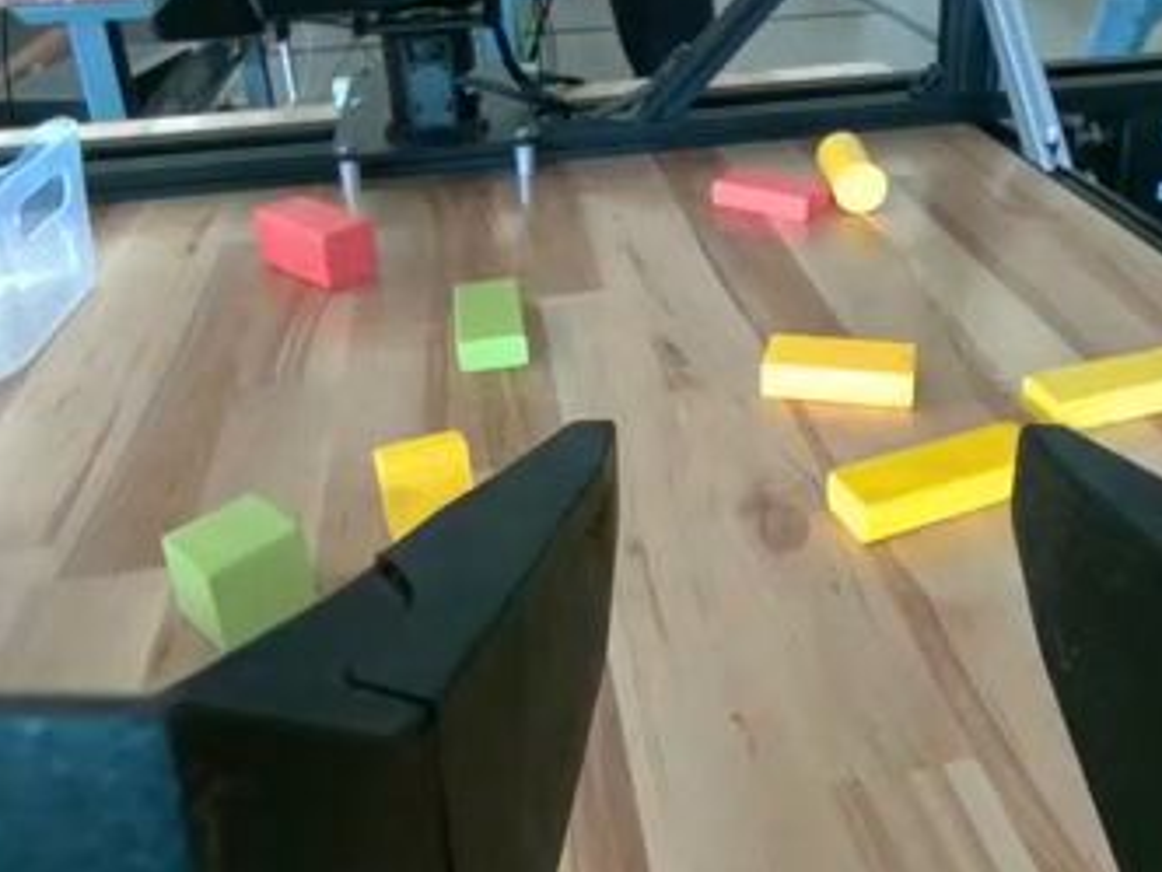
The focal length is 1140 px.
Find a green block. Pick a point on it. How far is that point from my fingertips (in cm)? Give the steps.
Where the fingertips would meet: at (838, 481), depth ≈ 11.0 cm
Green block: at (239, 558), depth ≈ 33.2 cm
Forward = object depth − fingertip depth = 33.2 − 11.0 = 22.2 cm
Right of the fingertips ≈ -15.5 cm
Down from the fingertips ≈ 6.2 cm
Total distance = √(forward² + right² + down²) = √(22.2² + (-15.5)² + 6.2²) = 27.8 cm
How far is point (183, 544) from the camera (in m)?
0.337
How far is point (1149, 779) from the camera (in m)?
0.082
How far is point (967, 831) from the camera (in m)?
0.277
